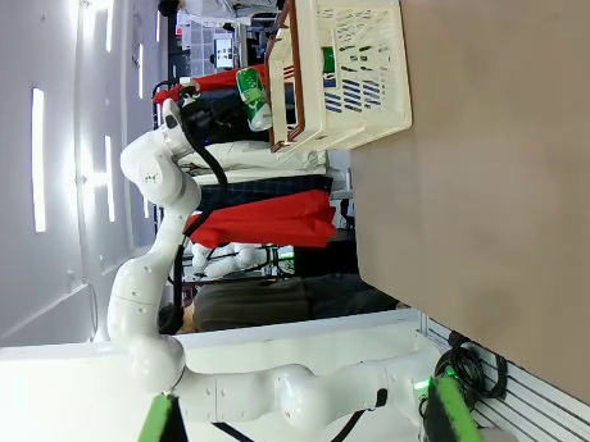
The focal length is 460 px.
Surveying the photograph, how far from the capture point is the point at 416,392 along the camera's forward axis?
965mm

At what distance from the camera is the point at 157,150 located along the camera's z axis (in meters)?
0.962

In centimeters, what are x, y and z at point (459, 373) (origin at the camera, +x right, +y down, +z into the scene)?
(35.1, 32.3, 90.6)

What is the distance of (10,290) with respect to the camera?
2564 millimetres

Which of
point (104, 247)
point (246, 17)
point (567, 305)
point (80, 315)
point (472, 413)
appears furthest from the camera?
point (246, 17)

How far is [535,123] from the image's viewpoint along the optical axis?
47.0 cm

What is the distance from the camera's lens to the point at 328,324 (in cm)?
212.6

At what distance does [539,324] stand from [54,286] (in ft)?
12.174

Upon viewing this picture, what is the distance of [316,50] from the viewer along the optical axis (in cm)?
74.1

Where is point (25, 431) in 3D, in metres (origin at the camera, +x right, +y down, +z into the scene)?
(-1.330, 0.989, 1.813)

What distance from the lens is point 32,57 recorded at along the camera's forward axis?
116.37 inches

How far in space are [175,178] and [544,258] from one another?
750mm

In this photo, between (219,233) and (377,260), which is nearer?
(377,260)

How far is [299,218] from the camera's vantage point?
2.091 metres

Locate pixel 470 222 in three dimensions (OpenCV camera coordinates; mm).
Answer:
(252, 0, 636)

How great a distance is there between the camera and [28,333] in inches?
108.90

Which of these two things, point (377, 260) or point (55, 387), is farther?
point (55, 387)

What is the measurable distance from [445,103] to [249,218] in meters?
1.462

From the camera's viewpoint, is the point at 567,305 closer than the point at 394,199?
Yes

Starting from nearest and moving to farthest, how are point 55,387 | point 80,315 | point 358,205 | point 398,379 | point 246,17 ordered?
point 398,379
point 358,205
point 55,387
point 80,315
point 246,17

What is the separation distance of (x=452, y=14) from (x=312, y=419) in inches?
32.14

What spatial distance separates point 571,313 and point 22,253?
323.5cm

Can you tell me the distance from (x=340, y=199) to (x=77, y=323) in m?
2.921
